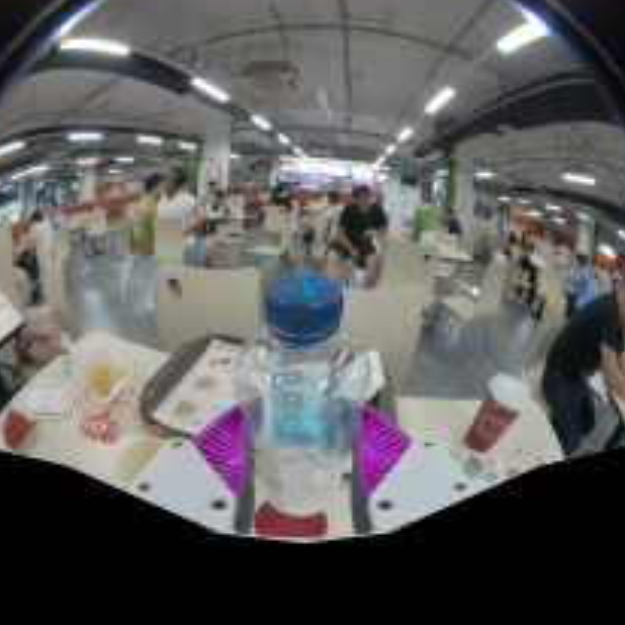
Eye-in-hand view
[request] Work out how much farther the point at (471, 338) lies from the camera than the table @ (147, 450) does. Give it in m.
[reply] 2.17 m
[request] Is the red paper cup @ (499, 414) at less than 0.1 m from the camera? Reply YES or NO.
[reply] NO
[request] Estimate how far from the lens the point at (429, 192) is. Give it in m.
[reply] 6.71 m
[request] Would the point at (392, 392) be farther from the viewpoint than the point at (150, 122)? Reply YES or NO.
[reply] NO
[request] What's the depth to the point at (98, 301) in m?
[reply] 2.27 m
